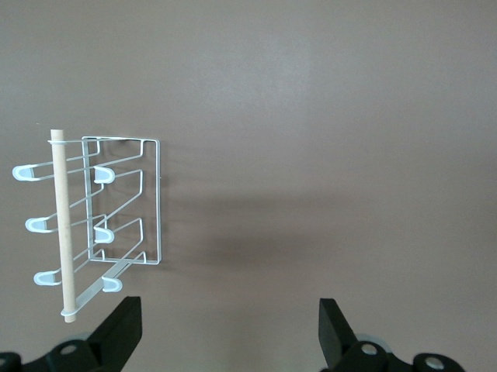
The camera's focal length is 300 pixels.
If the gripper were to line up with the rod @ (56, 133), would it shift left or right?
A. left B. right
A
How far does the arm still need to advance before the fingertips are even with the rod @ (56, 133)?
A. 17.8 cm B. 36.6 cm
A
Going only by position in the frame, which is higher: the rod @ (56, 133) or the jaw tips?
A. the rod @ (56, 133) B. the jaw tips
A
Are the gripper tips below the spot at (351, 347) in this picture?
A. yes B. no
B
